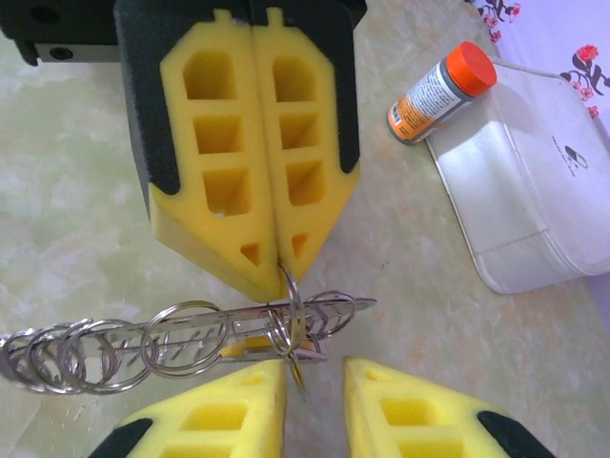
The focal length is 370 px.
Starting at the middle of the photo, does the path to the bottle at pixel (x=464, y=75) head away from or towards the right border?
towards
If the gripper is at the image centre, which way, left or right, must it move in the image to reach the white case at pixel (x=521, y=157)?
right
